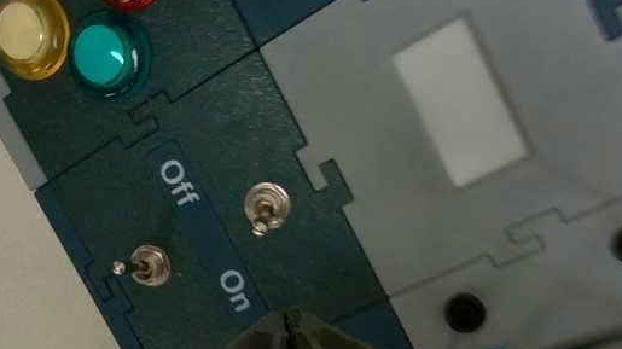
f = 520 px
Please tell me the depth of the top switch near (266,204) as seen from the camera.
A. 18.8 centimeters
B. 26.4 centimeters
A
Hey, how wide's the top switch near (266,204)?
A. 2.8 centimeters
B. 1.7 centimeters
B
